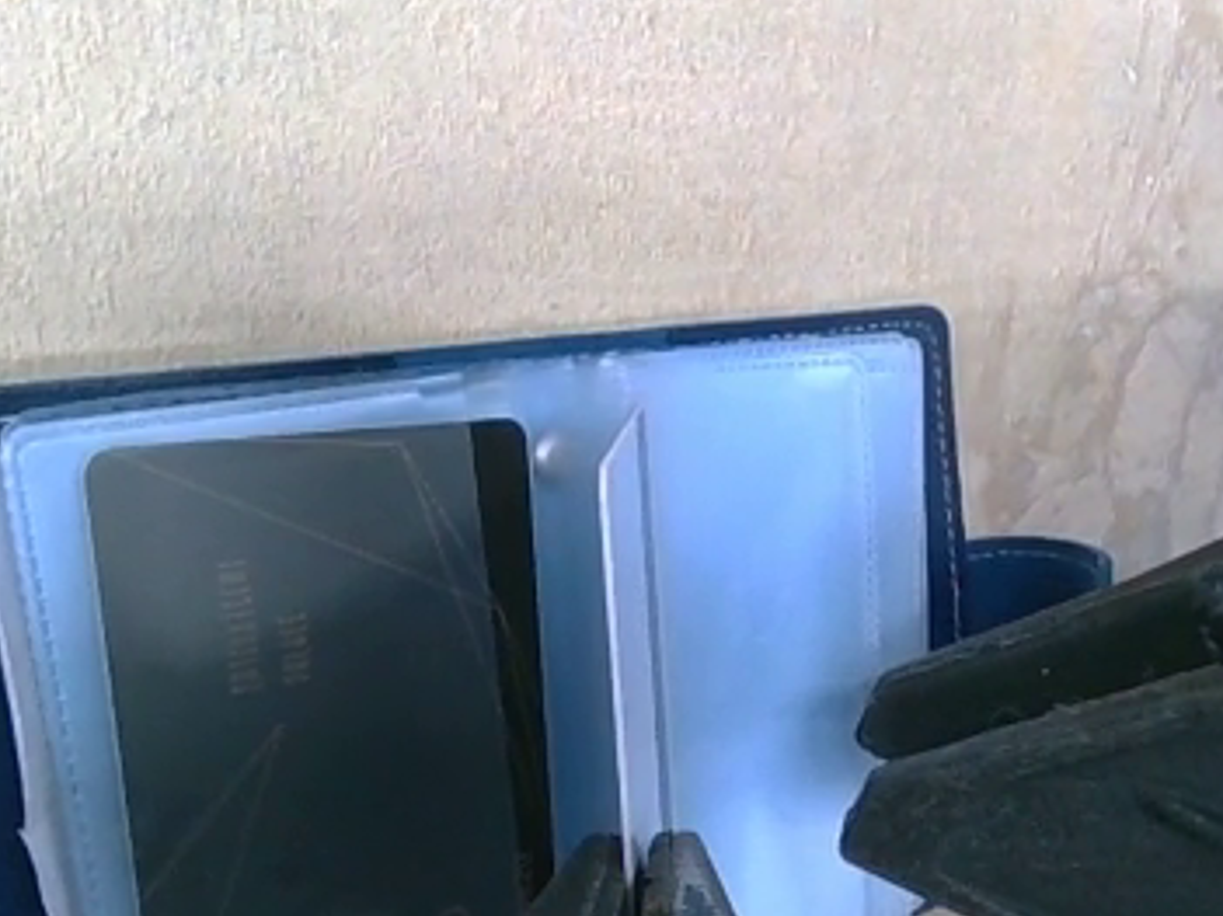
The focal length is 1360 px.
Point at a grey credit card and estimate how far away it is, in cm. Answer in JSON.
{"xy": [322, 632], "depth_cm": 15.3}
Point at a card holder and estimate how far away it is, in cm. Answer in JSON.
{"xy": [684, 569], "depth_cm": 18.5}
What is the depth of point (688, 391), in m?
0.18
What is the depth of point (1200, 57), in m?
0.27
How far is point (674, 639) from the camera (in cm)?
18.6
